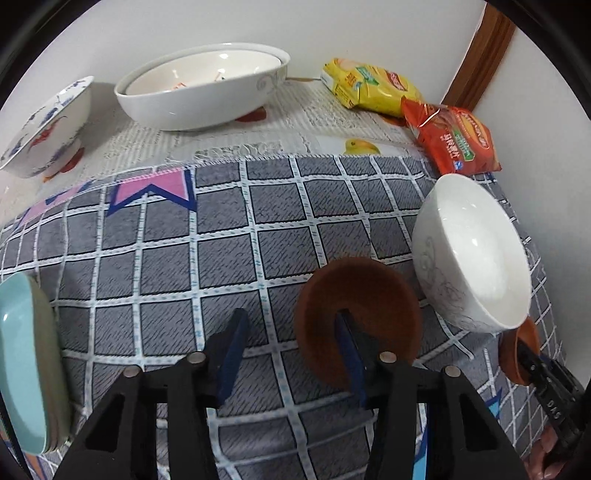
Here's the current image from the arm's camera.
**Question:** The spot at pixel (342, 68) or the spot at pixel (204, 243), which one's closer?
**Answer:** spot at pixel (204, 243)

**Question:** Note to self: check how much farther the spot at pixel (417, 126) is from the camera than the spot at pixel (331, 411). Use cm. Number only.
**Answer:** 9.7

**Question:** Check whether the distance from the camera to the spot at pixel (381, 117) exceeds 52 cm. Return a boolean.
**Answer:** false

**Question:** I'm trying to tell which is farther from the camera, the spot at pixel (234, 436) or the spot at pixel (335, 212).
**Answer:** spot at pixel (335, 212)

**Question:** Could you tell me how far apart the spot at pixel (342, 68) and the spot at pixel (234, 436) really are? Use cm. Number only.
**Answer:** 39.4

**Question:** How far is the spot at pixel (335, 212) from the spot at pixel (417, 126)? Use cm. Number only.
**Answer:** 16.7

